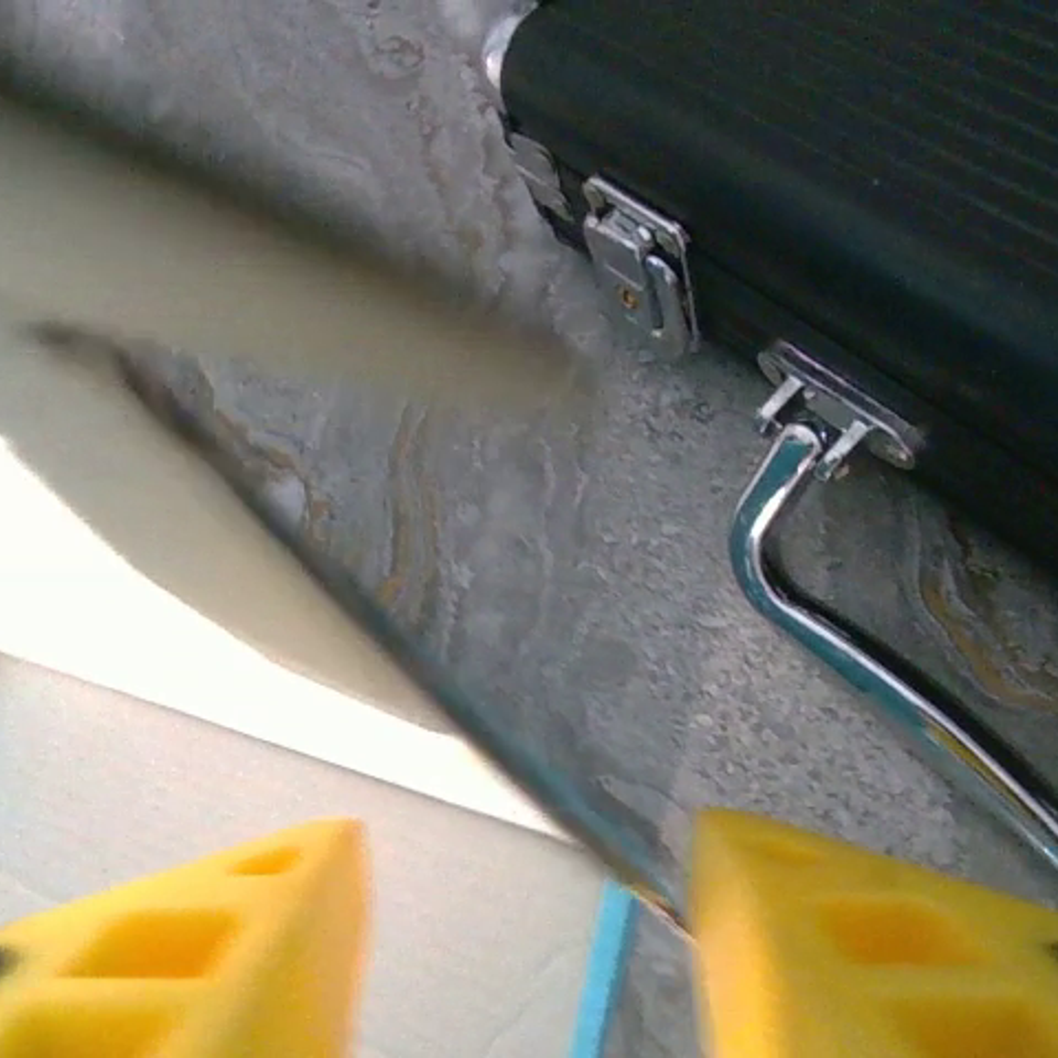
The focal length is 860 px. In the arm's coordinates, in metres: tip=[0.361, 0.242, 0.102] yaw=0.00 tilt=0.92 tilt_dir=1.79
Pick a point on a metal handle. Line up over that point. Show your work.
Metal handle: at (959, 748)
Where the gripper would land: (646, 890)
Error right in the image ≈ 0.058 m
Error up in the image ≈ 0.020 m
Image right, in the arm's axes = (cos(yaw), sin(yaw)) = (cos(0.00), sin(0.00)) = (1.000, 0.000)
Image up, in the arm's axes = (-sin(yaw), cos(yaw)) = (0.000, 1.000)
Move = error right * image right + error up * image up = 0.058 * (1.000, 0.000) + 0.020 * (0.000, 1.000) = (0.058, 0.020) m
New position = tip + move = (0.361, 0.242) + (0.058, 0.020) = (0.419, 0.262) m
Length of the move = sqrt(0.058^2 + 0.020^2) = 0.061 m
Lined up to begin with (within 0.02 m)? 0.061 >= 0.02, so no
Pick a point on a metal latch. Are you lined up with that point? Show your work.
Metal latch: at (635, 243)
Where the gripper would land: (646, 890)
Error right in the image ≈ 0.015 m
Error up in the image ≈ 0.112 m
Image right, in the arm's axes = (cos(yaw), sin(yaw)) = (cos(0.00), sin(0.00)) = (1.000, 0.000)
Image up, in the arm's axes = (-sin(yaw), cos(yaw)) = (0.000, 1.000)
Move = error right * image right + error up * image up = 0.015 * (1.000, 0.000) + 0.112 * (0.000, 1.000) = (0.015, 0.112) m
New position = tip + move = (0.361, 0.242) + (0.015, 0.112) = (0.376, 0.354) m
Length of the move = sqrt(0.015^2 + 0.112^2) = 0.113 m
Lined up (within 0.02 m)? 0.113 >= 0.02, so no
